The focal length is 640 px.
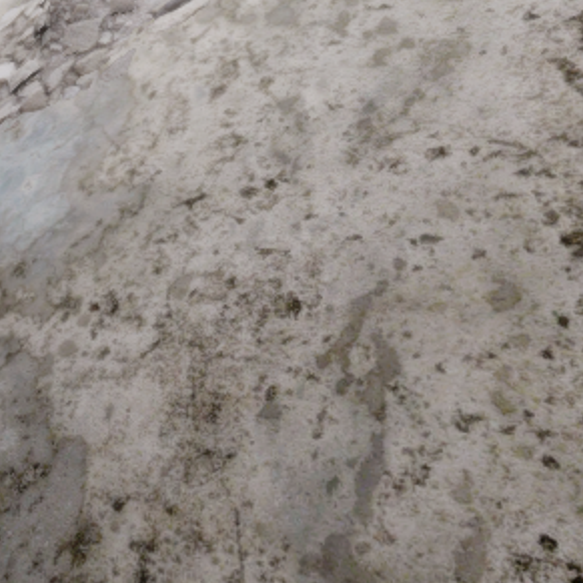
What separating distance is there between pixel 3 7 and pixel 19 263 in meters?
2.35

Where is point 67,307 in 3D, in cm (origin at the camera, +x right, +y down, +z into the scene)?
(-79, 6, 214)

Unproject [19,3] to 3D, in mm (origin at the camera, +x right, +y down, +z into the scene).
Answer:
(-1687, -1778, 3757)

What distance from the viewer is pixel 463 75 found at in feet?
6.62

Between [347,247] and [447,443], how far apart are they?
0.62 metres

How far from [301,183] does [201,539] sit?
1.09 metres

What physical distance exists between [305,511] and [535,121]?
119 centimetres

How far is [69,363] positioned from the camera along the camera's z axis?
1998 millimetres

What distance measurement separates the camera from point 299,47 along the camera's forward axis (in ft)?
7.90

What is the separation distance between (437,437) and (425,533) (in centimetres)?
21

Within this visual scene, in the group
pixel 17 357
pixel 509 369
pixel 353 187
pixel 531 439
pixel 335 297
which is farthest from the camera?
pixel 17 357

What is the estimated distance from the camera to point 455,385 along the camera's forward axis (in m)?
1.52

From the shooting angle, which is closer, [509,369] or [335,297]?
[509,369]

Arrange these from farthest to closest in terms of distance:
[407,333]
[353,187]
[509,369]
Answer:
[353,187] > [407,333] > [509,369]

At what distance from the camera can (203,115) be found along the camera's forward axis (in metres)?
2.42

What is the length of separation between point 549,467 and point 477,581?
267 mm

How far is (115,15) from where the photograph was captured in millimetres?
3061

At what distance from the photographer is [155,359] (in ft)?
6.15

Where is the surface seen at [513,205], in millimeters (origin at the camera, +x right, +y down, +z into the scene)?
(543, -216, 1715)

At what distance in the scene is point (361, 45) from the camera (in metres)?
2.28

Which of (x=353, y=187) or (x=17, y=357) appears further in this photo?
(x=17, y=357)

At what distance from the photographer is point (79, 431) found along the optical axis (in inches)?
72.3

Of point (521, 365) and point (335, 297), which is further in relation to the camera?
point (335, 297)
